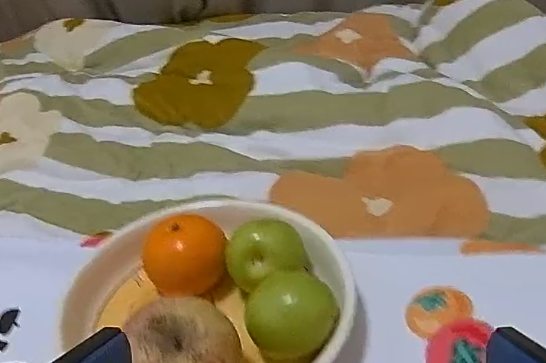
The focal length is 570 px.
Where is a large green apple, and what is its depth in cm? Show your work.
Position in the image: (293, 306)
Endpoints: (254, 342), (327, 286)
Size in pixels = sqrt((327 - 254)**2 + (342 - 286)**2) = 92 px
Physical size ~ 5.5 cm
Distance = focal length * physical size / size in pixels = 570 * 5.5 / 92 = 34.1 cm
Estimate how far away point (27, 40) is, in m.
1.391
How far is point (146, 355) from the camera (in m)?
0.286
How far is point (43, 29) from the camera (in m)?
1.367
